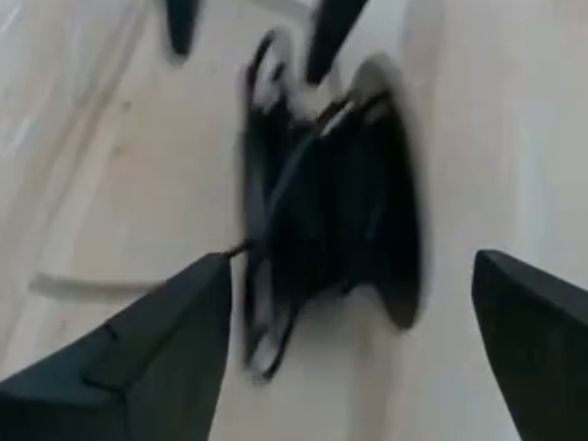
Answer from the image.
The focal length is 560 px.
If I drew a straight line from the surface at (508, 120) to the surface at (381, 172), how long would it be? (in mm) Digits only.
83
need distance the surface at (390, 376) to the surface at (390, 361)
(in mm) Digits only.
4
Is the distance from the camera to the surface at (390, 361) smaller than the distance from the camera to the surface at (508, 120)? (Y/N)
Y
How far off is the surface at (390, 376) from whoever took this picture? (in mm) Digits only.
155
